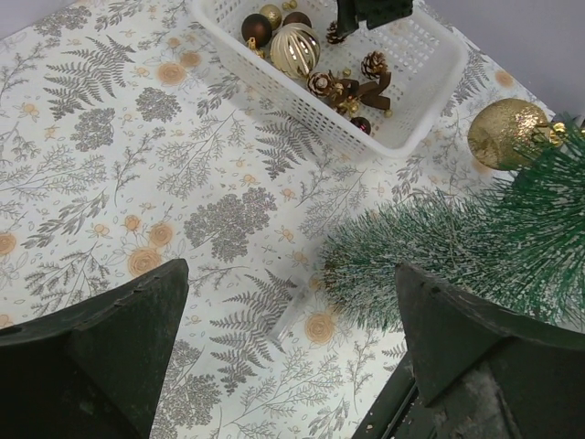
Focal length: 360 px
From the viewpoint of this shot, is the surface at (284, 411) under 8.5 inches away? no
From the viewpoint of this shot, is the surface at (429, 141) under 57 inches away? yes
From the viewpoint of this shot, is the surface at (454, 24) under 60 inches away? yes
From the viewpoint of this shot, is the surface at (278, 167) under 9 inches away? no
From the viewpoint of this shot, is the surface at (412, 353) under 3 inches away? no
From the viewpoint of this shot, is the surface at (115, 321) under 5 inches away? yes
